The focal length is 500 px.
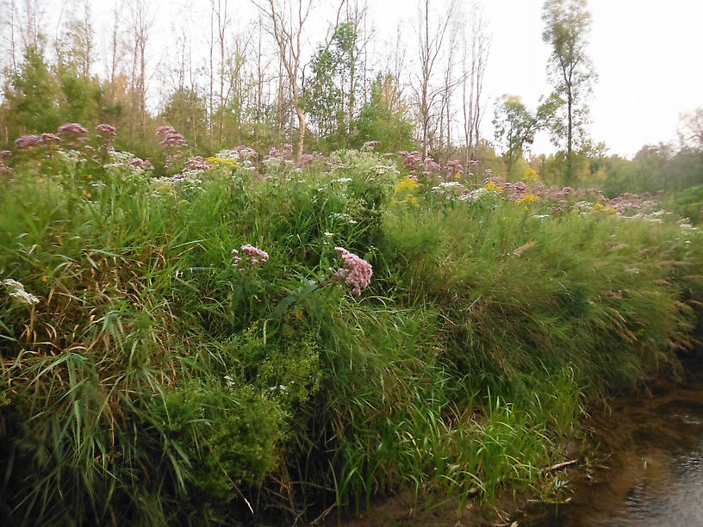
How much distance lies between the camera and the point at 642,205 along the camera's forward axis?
9.22 m

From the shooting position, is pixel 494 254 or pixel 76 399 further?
pixel 494 254

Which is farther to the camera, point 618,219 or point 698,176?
point 698,176

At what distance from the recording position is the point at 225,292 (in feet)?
10.5

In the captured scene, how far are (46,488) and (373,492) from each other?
69.3 inches

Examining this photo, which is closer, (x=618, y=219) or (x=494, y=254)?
(x=494, y=254)

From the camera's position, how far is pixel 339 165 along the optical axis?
15.9 ft

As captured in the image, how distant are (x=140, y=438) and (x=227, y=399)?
0.44m

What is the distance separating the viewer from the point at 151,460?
7.69ft

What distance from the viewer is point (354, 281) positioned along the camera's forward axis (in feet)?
9.70

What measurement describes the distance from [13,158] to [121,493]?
3.46 m

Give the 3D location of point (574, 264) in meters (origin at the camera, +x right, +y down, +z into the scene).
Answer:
(2.33, 0.01, 5.19)

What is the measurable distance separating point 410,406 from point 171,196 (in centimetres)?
236

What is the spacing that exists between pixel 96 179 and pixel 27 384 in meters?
1.95

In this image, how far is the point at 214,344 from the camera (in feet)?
9.42

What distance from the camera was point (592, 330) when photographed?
510 cm

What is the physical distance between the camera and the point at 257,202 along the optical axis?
4004mm

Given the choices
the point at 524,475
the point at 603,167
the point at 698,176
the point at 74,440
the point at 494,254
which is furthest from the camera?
the point at 603,167

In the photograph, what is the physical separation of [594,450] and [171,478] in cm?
336

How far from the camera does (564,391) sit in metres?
4.41

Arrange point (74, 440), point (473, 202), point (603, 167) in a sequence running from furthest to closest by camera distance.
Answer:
point (603, 167), point (473, 202), point (74, 440)

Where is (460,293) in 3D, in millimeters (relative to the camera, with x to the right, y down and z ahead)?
(953, 260, 4336)

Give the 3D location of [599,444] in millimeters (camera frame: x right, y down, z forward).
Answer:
(2087, 1528, 4180)
